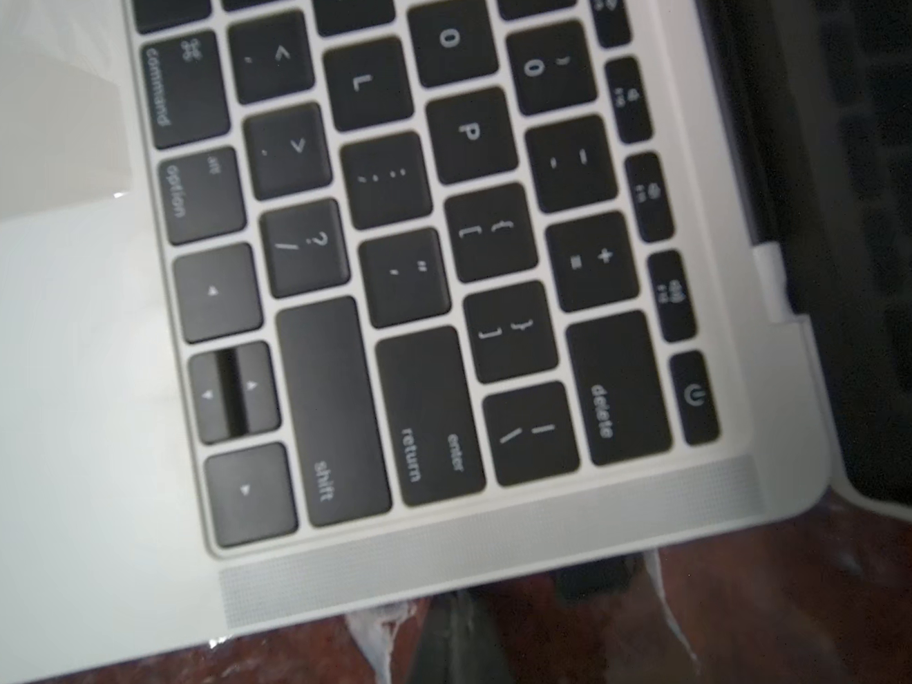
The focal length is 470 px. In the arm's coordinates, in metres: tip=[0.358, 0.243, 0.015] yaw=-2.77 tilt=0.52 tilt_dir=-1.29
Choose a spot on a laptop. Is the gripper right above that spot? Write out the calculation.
Laptop: pixel (339, 278)
Going straight down, the gripper lands at: (458, 619)
Offset right in the picture ≈ -0.024 m
Offset up in the picture ≈ 0.064 m
Picture right, in the arm's axes = (cos(yaw), sin(yaw)) = (cos(-2.77), sin(-2.77)) = (-0.932, -0.363)
Picture up, in the arm's axes = (-sin(yaw), cos(yaw)) = (0.363, -0.932)
Move = offset right × picture right + offset up × picture up = -0.024 × (-0.932, -0.363) + 0.064 × (0.363, -0.932) = (0.046, -0.051) m
New position = tip + move = (0.358, 0.243) + (0.046, -0.051) = (0.404, 0.192) m
Distance to move = √(0.046² + (-0.051)²) = 0.069 m
Lined up (within 0.02 m)? 0.069 ≥ 0.02, so no
